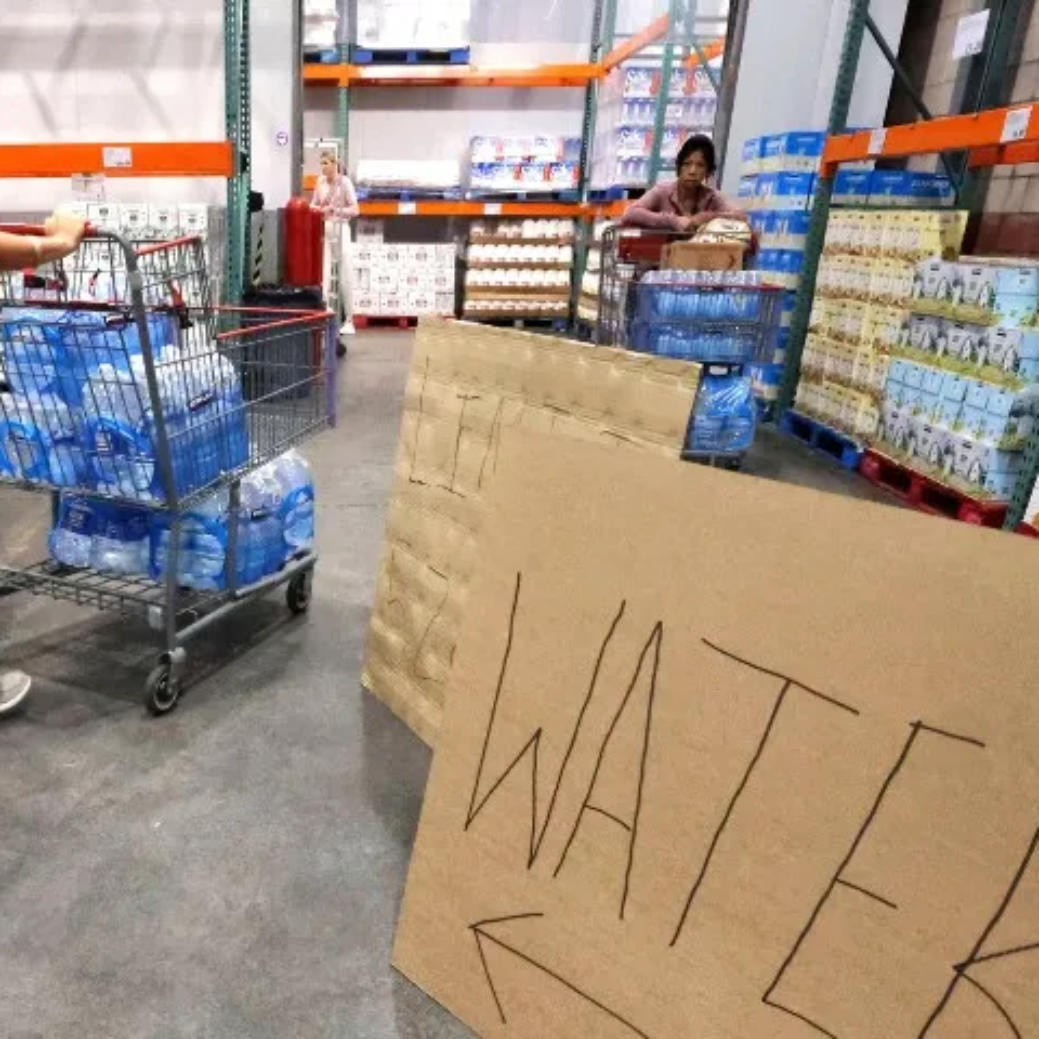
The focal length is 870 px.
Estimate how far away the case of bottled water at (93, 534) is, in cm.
272.1
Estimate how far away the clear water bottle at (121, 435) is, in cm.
238.5
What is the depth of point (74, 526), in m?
2.734
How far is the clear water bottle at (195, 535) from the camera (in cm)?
272.3
